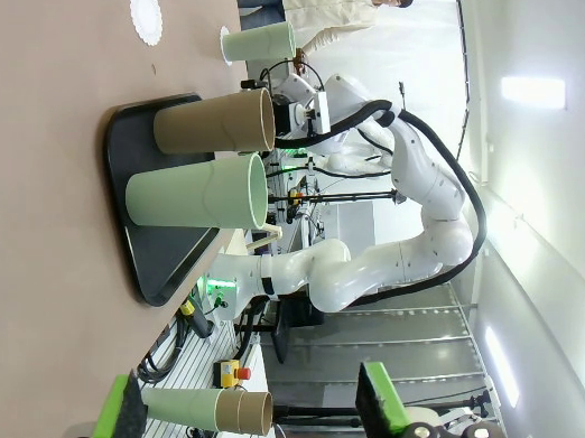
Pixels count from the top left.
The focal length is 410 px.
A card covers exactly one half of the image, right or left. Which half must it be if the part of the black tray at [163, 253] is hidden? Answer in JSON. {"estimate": "left"}
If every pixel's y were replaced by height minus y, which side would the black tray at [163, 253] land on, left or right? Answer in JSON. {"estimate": "left"}
